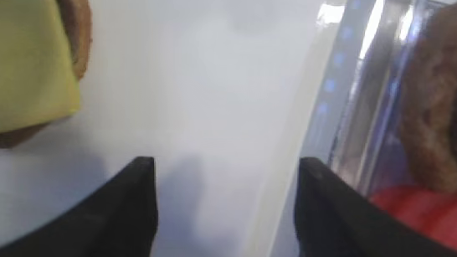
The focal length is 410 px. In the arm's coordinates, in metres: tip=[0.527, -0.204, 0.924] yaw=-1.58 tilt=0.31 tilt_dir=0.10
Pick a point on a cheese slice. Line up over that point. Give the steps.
Cheese slice: pixel (17, 80)
Spot straight below the gripper: (232, 138)
Offset right in the picture ≈ -0.088 m
Offset up in the picture ≈ 0.030 m
Picture right, in the arm's axes = (cos(yaw), sin(yaw)) = (cos(-1.58), sin(-1.58)) = (-0.009, -1.000)
Picture up, in the arm's axes = (-sin(yaw), cos(yaw)) = (1.000, -0.009)
Move = offset right × picture right + offset up × picture up = -0.088 × (-0.009, -1.000) + 0.030 × (1.000, -0.009) = (0.031, 0.088) m
New position = tip + move = (0.527, -0.204) + (0.031, 0.088) = (0.558, -0.116) m
Length of the move = √(0.031² + 0.088²) = 0.093 m
Lined up before moving (within 0.02 m)? 0.093 ≥ 0.02, so no
